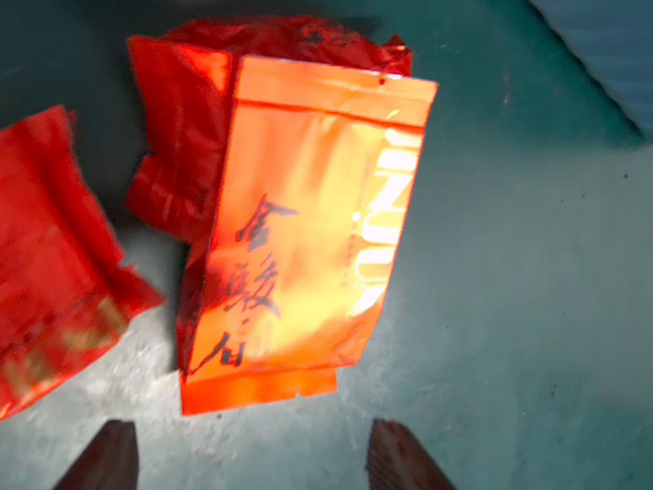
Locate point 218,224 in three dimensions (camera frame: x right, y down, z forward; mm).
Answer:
(-26, -5, 109)

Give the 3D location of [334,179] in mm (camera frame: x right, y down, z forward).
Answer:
(1, -16, 119)

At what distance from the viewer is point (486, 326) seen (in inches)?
8.39

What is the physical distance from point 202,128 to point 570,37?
0.143 m

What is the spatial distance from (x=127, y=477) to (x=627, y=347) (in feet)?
0.868

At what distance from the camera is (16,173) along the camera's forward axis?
9.3cm

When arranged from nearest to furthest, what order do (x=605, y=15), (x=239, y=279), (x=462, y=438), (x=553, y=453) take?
(x=239, y=279)
(x=605, y=15)
(x=462, y=438)
(x=553, y=453)

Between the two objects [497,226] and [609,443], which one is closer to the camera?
[497,226]

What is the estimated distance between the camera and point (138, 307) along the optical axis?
0.113m

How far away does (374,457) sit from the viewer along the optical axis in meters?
0.093

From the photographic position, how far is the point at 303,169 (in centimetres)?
11.4

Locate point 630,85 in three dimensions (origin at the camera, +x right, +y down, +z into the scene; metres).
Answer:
(0.111, -0.057, 0.186)

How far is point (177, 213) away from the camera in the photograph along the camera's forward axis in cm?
12.2

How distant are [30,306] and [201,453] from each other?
83 millimetres

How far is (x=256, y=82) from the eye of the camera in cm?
9.9

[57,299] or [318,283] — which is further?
[318,283]

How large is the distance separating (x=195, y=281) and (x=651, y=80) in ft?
0.554

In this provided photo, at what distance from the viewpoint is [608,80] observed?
190 mm

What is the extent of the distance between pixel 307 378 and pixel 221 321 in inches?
1.67

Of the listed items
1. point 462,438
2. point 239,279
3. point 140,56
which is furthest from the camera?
point 462,438

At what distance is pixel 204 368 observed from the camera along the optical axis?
127 mm

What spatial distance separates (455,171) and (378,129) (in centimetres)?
7.2

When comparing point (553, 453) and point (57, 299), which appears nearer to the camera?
point (57, 299)
